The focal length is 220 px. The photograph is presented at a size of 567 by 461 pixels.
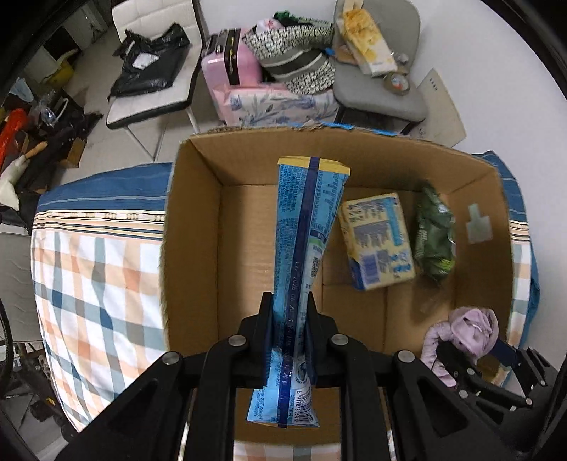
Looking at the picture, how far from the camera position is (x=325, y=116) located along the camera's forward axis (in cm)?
80.2

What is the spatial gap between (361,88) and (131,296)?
884 millimetres

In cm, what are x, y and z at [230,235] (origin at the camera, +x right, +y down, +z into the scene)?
(-6.4, -0.6, 24.2)

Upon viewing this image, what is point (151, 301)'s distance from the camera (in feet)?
0.74

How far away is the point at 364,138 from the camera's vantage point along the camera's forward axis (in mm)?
155

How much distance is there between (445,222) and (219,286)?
0.864 ft

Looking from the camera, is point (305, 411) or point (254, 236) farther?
point (254, 236)

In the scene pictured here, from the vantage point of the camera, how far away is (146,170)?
0.26 metres

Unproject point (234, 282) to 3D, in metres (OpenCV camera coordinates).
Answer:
(-0.058, 0.047, 0.236)

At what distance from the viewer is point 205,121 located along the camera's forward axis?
95.5 cm

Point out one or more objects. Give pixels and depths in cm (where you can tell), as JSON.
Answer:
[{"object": "checked cloth", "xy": [89, 270]}, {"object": "cardboard box", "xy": [198, 227], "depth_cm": 18.9}, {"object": "long blue packet", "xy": [308, 227], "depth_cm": 8.6}]

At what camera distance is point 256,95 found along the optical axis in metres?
0.68

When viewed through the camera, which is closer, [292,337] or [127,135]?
[292,337]

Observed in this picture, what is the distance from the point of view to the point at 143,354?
0.699ft

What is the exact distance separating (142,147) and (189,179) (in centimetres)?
106.6

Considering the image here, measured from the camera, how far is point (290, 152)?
0.592 ft

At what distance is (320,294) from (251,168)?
6.05 inches

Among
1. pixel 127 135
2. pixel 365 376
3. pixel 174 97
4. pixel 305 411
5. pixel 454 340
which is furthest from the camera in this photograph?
pixel 127 135
